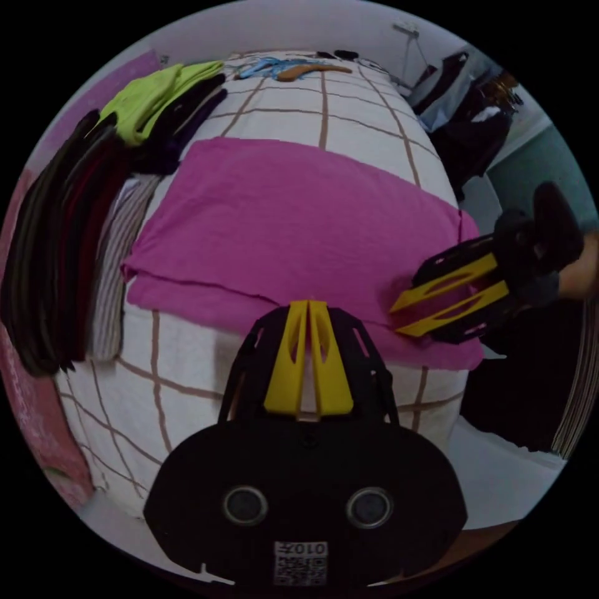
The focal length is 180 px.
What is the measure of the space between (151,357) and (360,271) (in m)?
0.33

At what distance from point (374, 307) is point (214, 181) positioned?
0.28 m

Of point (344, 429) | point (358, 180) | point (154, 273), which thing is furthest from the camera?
point (358, 180)

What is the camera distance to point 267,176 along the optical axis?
209 millimetres

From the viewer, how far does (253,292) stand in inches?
7.86

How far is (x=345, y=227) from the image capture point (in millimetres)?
216

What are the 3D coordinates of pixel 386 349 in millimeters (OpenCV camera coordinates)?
(112, 57, 210)

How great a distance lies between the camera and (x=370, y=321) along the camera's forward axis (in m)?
0.21

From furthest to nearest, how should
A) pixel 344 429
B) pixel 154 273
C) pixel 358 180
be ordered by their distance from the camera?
pixel 358 180 → pixel 154 273 → pixel 344 429

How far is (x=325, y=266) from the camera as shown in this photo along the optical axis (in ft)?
0.69

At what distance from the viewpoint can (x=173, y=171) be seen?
220 millimetres

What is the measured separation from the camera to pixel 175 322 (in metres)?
0.21

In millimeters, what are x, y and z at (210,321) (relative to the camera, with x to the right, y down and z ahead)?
(-112, 19, 199)

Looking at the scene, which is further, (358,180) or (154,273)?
(358,180)

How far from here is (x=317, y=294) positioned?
8.04 inches

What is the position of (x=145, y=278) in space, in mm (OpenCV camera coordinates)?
(-208, -36, 174)

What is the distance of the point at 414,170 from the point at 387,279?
1.006ft

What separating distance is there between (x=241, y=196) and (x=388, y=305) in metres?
0.25

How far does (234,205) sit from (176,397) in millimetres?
289

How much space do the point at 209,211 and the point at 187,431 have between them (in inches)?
12.91

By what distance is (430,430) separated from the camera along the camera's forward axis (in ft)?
0.72

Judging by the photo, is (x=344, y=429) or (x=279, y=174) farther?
(x=279, y=174)
